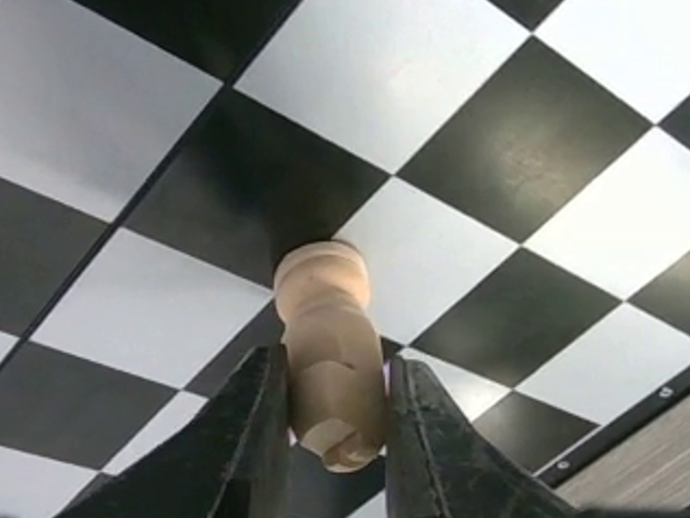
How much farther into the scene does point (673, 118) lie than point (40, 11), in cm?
3.3cm
